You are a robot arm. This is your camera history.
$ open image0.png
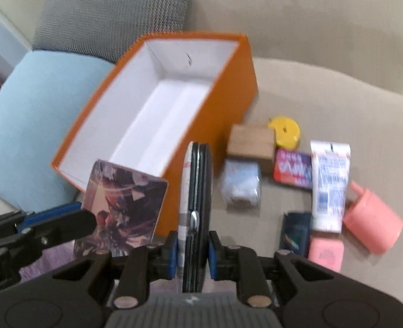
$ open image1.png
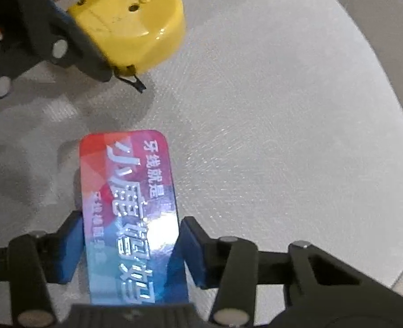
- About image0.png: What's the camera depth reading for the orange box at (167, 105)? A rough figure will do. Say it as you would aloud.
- Forty-three centimetres.
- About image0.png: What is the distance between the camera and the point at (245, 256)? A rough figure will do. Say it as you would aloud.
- Nine centimetres.
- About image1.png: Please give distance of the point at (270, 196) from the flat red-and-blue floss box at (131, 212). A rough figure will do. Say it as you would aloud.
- Thirteen centimetres.
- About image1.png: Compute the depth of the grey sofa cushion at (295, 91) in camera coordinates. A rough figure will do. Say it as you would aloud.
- Twenty-seven centimetres.
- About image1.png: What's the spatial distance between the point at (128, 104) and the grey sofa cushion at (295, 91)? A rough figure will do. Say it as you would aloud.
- Fourteen centimetres.
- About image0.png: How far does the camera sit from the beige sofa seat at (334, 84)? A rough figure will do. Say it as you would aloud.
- Thirty-seven centimetres.
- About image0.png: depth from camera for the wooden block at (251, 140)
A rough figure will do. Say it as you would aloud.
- Twenty-nine centimetres.
